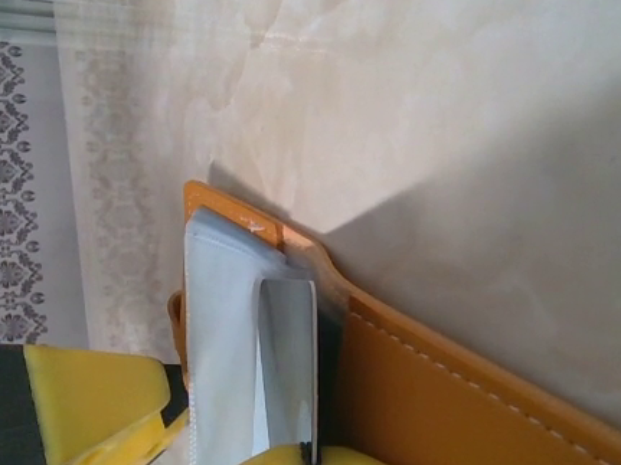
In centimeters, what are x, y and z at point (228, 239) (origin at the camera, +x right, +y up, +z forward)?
(-2.1, -0.2, 14.2)

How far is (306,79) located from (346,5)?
0.065 ft

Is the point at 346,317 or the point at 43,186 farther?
the point at 43,186

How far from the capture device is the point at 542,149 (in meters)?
0.069

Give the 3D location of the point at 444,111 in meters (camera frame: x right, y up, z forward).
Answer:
(0.020, 0.018, 0.083)

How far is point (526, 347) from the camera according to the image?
7.2 centimetres

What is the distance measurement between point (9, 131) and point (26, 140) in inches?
0.80

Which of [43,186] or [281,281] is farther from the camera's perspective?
[43,186]

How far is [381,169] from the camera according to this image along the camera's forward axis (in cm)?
9.9

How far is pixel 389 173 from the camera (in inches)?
3.81

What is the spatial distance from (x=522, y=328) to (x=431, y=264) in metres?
0.019

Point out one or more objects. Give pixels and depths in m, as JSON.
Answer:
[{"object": "card holder", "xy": [499, 418], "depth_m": 0.071}]

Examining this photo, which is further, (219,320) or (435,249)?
(219,320)

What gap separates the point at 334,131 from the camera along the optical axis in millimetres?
111

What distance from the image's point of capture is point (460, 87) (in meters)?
0.081

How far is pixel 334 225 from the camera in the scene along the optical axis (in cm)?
11.4

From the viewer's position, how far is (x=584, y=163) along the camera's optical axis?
64 millimetres

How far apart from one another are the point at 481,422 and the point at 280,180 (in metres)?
0.078
